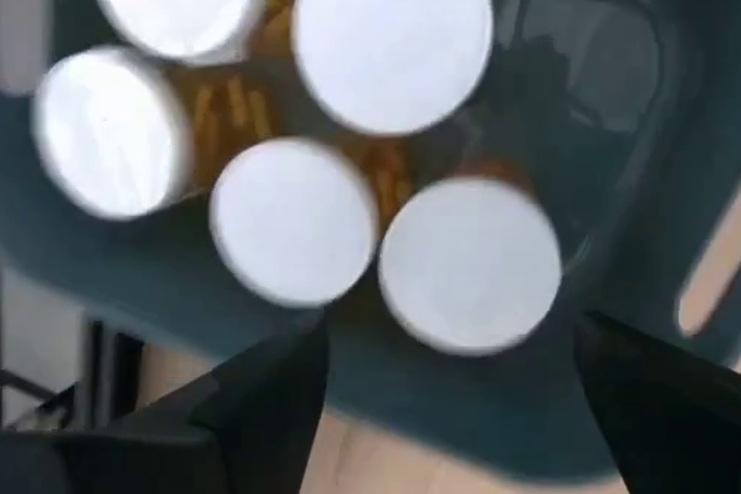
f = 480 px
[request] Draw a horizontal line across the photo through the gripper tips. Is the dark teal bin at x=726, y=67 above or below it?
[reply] above
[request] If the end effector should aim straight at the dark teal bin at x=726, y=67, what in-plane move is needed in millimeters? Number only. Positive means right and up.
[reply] (76, 58)
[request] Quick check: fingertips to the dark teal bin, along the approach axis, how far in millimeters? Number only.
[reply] 42
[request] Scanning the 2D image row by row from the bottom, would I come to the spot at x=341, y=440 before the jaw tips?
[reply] yes
